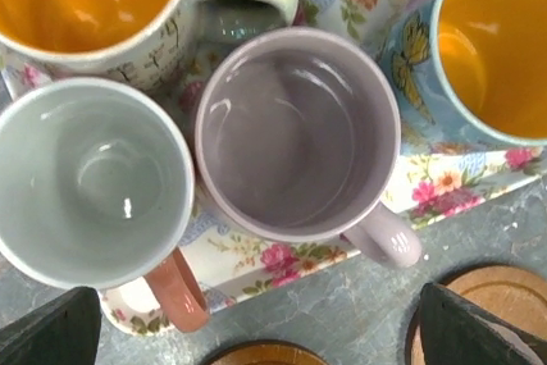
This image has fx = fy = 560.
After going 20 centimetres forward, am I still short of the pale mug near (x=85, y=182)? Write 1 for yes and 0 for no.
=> 0
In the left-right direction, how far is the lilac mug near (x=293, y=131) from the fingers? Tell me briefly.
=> 2.0 centimetres right or so.
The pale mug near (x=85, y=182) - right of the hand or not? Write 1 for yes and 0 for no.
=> 0
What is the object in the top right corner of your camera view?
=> A blue mug with an orange inside
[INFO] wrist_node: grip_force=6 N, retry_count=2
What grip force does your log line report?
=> The log line reports a grip force of 6 N.
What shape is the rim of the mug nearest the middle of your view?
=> Its rim is round.
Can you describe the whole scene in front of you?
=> I'm looking down at four mugs grouped together on a flower-patterned surface, which lies on a mottled grey surface. Two of the mugs have orange insides, one is mauve and one is pale grey-green with a brown handle. Round wooden pieces are partly visible along the bottom, and my dark gripper fingers show at the lower corners.
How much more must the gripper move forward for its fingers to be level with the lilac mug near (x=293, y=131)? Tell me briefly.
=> That'd be 16.0 centimetres.
